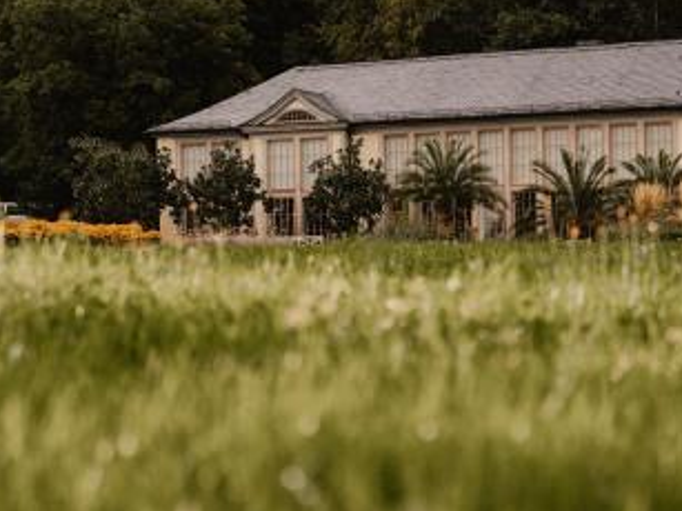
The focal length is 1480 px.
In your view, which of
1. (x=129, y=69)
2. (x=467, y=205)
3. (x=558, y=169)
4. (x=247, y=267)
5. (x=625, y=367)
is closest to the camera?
(x=625, y=367)

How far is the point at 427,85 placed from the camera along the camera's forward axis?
169 feet

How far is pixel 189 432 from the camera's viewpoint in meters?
2.50

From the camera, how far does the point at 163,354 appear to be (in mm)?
3762

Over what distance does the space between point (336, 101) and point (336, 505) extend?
50.4 m

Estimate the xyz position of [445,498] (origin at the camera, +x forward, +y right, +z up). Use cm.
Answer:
(211, 15, -35)

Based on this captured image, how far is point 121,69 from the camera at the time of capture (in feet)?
193

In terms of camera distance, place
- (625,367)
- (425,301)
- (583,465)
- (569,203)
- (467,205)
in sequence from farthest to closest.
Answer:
1. (467,205)
2. (569,203)
3. (425,301)
4. (625,367)
5. (583,465)

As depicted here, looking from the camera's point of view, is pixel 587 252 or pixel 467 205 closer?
pixel 587 252

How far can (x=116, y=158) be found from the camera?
4323cm

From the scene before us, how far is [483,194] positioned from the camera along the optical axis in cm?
3928

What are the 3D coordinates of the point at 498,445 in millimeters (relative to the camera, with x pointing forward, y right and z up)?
(2321, 248, -299)

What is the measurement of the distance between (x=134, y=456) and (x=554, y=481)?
658mm

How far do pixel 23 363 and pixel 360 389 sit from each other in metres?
0.91

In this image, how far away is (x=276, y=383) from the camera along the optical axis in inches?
117

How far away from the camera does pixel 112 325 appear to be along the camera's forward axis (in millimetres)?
4043

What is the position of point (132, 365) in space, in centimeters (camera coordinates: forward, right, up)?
(368, -51, -27)

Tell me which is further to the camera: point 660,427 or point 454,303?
point 454,303

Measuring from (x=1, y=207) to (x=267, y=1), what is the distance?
207 ft

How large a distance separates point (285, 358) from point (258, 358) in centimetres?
46

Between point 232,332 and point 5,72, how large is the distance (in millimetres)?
62457

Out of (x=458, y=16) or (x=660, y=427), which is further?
(x=458, y=16)

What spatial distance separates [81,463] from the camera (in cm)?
232
